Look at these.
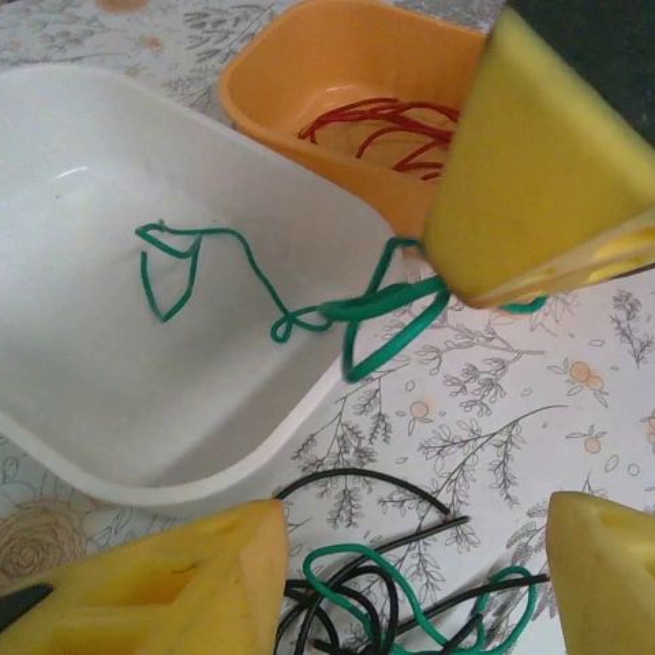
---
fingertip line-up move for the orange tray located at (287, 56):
8.2 centimeters left and 8.1 centimeters up
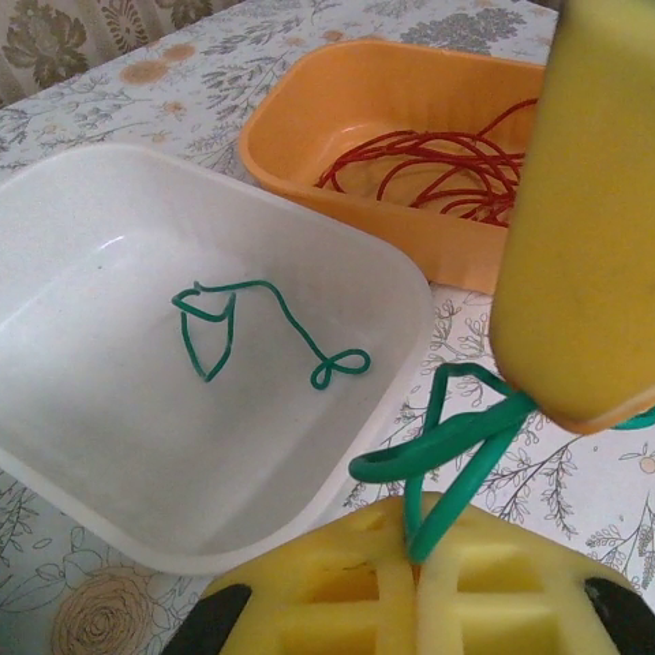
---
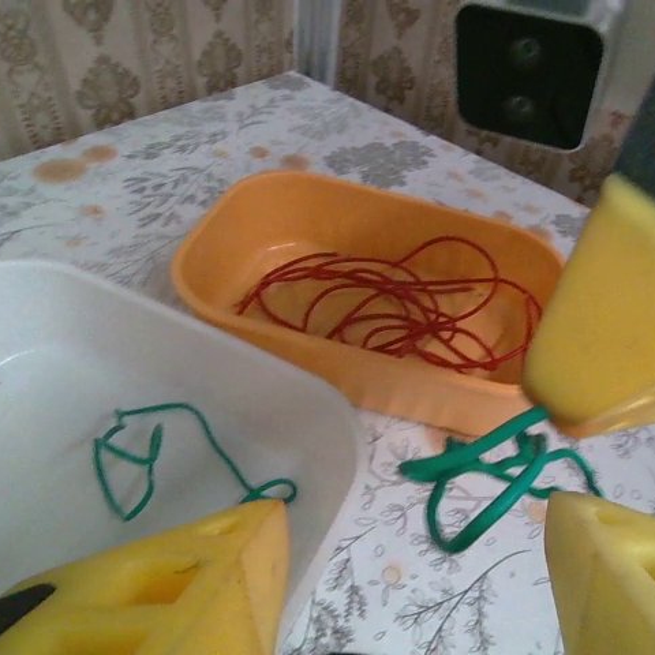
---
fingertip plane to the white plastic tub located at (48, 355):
20.5 centimeters
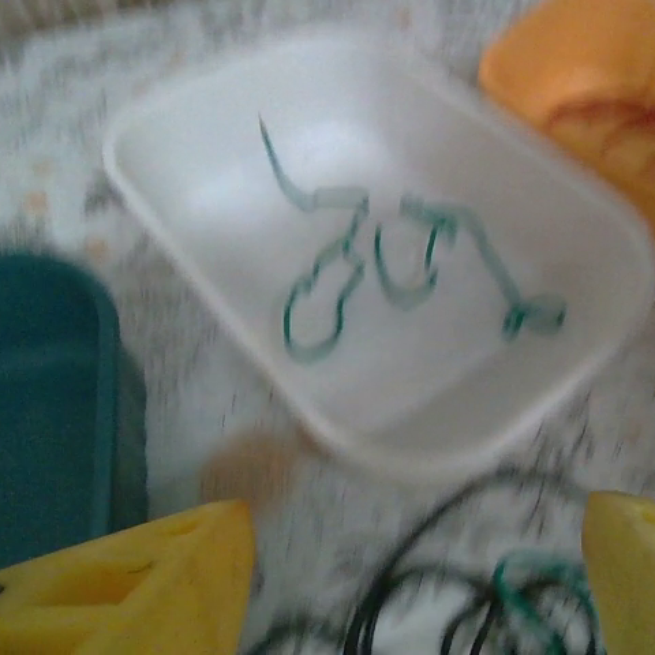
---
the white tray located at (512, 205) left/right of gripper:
right
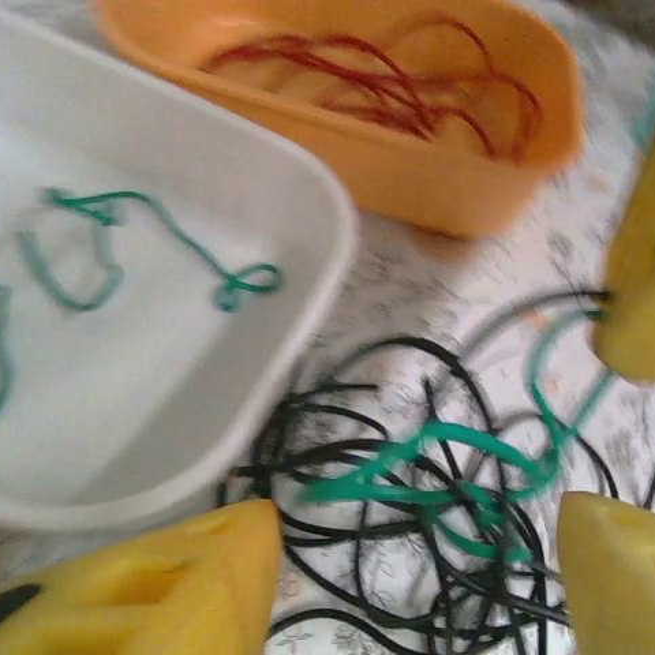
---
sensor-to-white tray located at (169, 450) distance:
20.7 centimeters
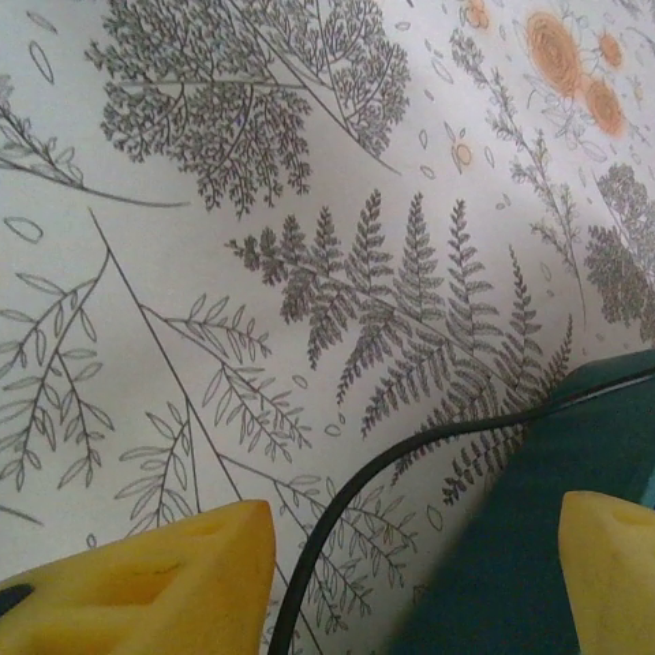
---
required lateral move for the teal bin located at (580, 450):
right
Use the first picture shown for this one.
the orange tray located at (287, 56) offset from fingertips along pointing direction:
31.9 centimeters
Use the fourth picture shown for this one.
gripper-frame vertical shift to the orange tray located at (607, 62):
7.8 centimeters up
